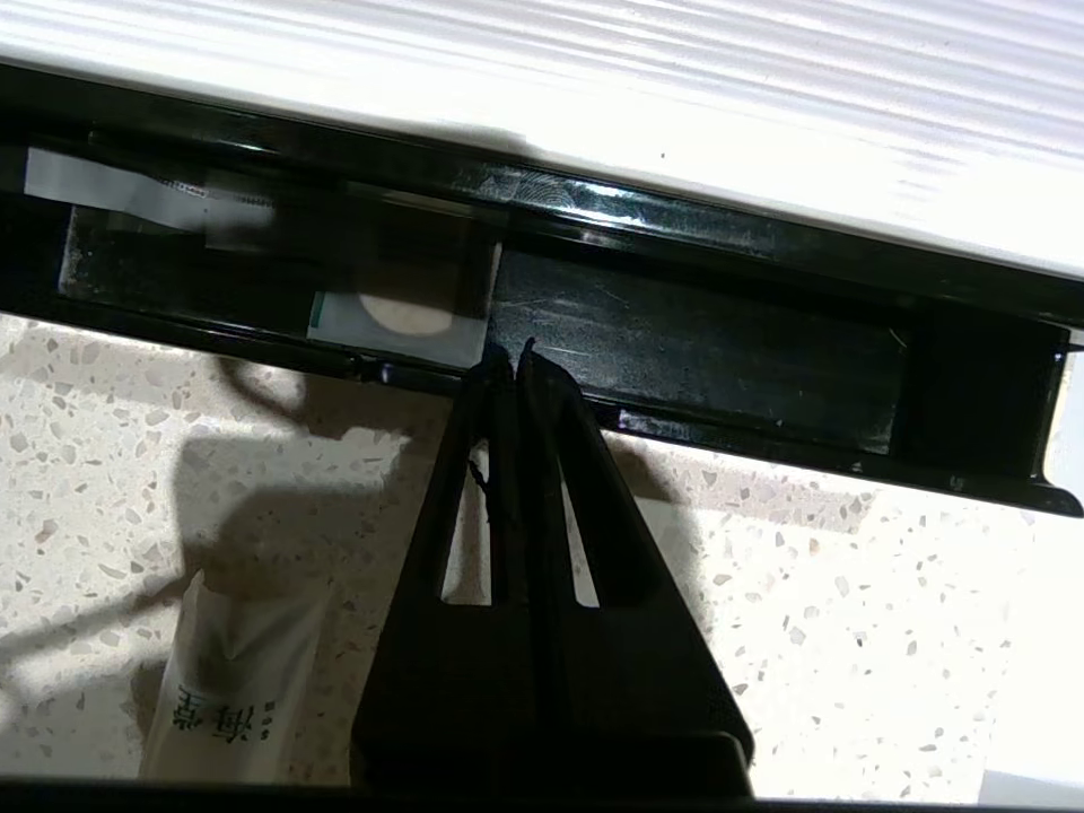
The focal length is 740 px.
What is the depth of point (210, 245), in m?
0.157
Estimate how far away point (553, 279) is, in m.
0.159
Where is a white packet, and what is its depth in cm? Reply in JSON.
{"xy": [245, 641], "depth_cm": 16.5}
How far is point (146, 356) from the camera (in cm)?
17.2
